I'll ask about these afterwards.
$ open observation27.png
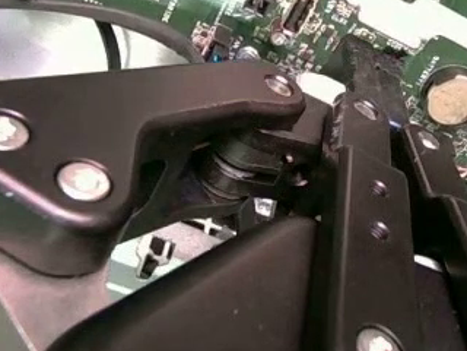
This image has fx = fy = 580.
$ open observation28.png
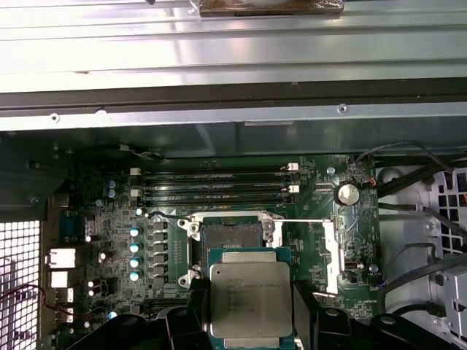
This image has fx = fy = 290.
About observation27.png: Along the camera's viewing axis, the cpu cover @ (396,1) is 13.3 cm out.
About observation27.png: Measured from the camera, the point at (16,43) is 22.4 cm away.
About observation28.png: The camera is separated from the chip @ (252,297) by 14.6 cm.
